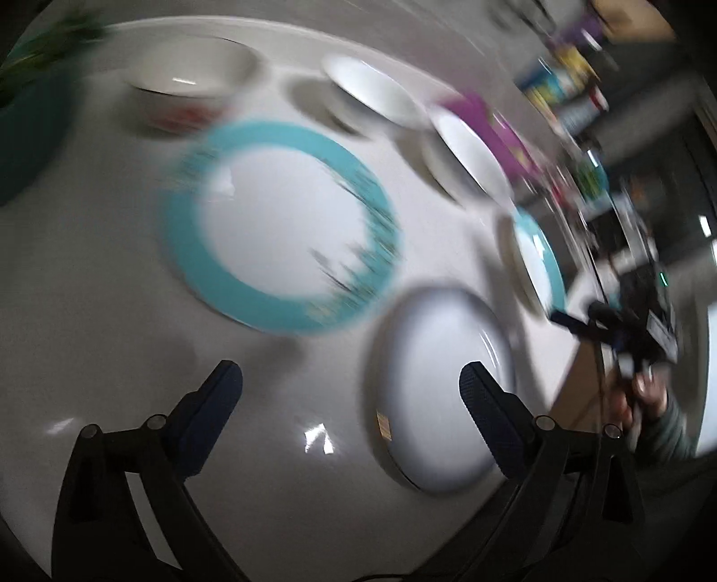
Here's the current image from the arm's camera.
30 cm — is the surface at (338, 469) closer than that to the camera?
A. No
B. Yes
B
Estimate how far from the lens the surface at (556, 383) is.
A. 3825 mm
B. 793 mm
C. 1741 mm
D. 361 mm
D
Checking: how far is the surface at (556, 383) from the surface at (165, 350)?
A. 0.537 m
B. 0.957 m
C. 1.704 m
A
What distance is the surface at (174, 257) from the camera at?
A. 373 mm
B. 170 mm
B
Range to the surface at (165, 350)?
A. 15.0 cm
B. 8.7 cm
A
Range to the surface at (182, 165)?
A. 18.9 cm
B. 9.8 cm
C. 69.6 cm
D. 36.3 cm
A
